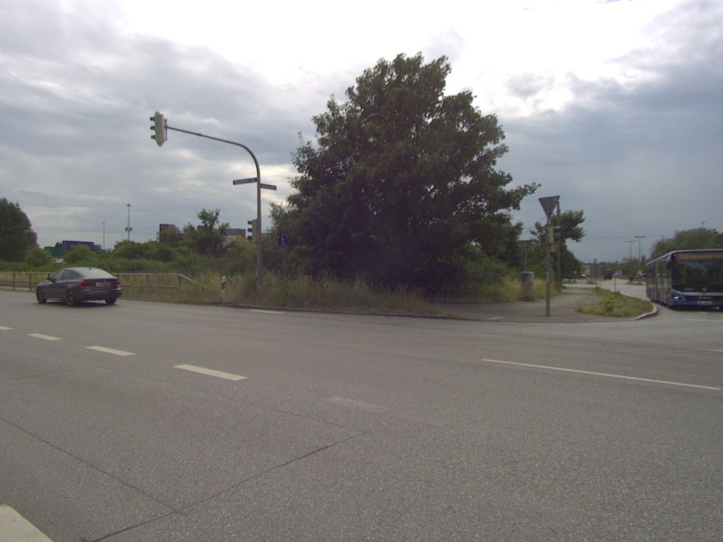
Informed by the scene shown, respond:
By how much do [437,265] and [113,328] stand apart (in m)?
14.7

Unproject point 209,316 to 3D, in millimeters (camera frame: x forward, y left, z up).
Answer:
(15470, 4706, -1363)

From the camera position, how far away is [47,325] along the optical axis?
12.9 metres

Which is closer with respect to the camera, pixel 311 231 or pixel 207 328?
pixel 207 328

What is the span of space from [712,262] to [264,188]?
70.2 feet

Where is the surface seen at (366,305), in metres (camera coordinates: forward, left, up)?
(16.98, -0.13, -1.09)

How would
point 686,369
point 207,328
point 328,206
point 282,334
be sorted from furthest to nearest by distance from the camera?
point 328,206, point 207,328, point 282,334, point 686,369

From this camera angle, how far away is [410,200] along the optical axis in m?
19.5

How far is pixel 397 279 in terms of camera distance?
75.3ft

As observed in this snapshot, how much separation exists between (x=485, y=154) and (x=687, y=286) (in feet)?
39.3

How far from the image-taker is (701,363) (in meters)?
8.48

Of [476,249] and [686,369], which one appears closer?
[686,369]

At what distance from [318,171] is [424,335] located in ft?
40.9

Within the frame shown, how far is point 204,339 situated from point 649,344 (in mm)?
8783

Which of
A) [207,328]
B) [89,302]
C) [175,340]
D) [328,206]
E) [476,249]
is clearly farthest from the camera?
[476,249]

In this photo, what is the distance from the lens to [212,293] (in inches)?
791

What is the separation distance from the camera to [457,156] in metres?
21.2

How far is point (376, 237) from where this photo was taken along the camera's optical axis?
917 inches

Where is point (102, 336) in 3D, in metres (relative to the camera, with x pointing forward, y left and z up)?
(10.56, 5.57, -1.39)

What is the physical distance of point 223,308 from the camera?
1802cm

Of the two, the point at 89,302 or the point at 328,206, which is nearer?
the point at 89,302

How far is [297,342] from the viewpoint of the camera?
1013 centimetres

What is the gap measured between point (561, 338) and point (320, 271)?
1557 cm
